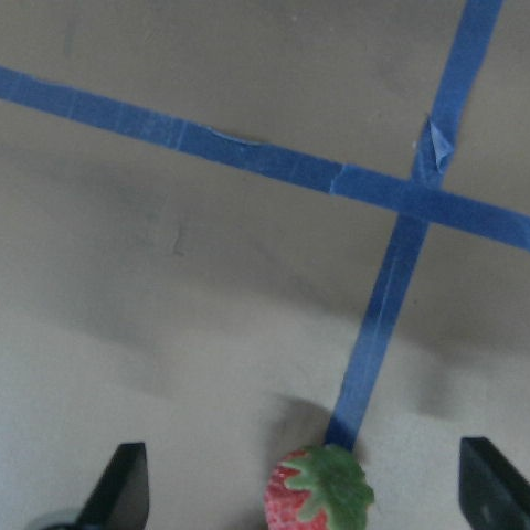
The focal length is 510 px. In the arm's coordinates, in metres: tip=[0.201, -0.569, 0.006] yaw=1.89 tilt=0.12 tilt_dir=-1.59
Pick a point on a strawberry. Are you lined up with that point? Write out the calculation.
Strawberry: at (317, 490)
Spot straight below the gripper: (300, 451)
Offset right in the picture ≈ 0.006 m
Offset up in the picture ≈ -0.005 m
Picture right, in the arm's axes = (cos(yaw), sin(yaw)) = (cos(1.89), sin(1.89)) = (-0.314, 0.949)
Picture up, in the arm's axes = (-sin(yaw), cos(yaw)) = (-0.949, -0.314)
Move = offset right × picture right + offset up × picture up = 0.006 × (-0.314, 0.949) + (-0.005) × (-0.949, -0.314) = (0.003, 0.007) m
Target = tip + move = (0.201, -0.569) + (0.003, 0.007) = (0.204, -0.562) m
Length of the move = √(0.003² + 0.007²) = 0.008 m
Lined up (within 0.02 m)? 0.008 < 0.02, so yes
